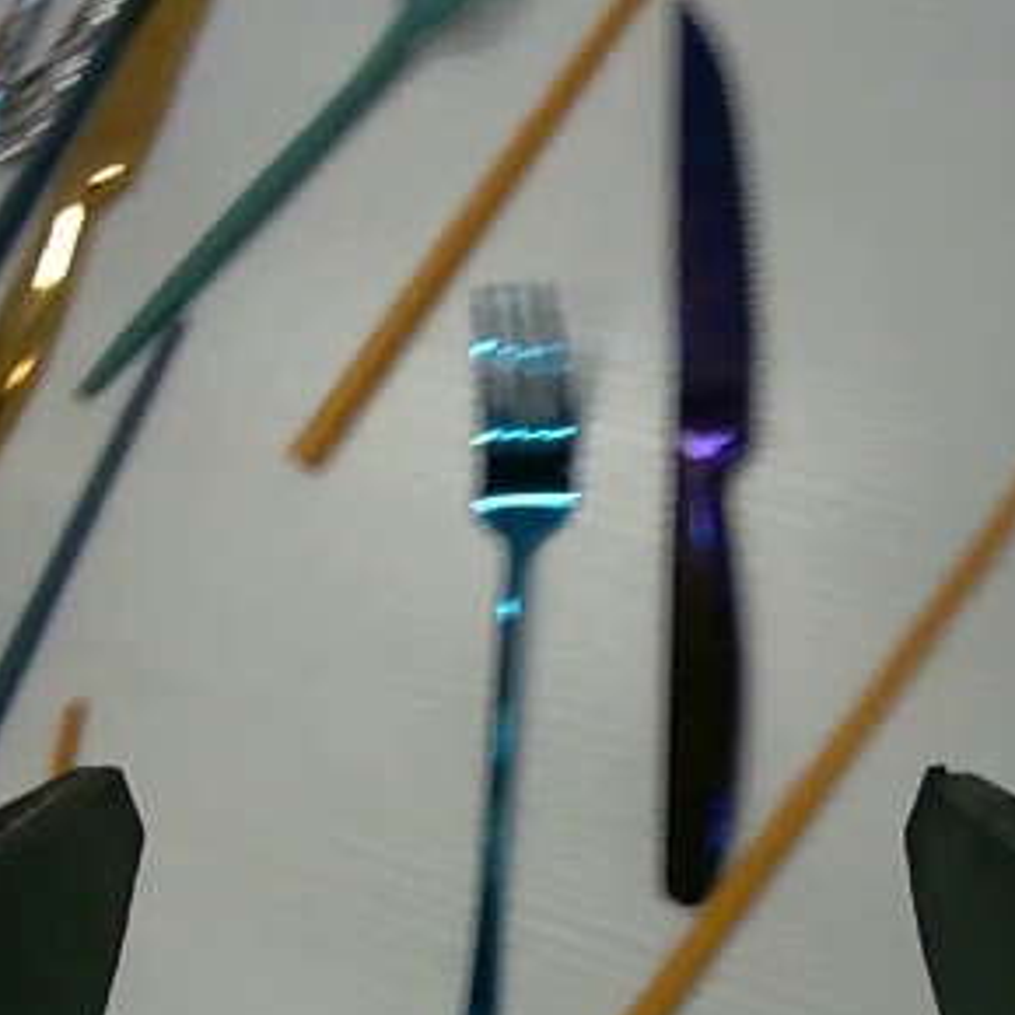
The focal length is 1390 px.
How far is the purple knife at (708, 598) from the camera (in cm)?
32.3
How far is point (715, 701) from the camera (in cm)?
29.7
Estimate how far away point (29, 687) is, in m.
0.354
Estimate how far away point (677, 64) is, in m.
0.330
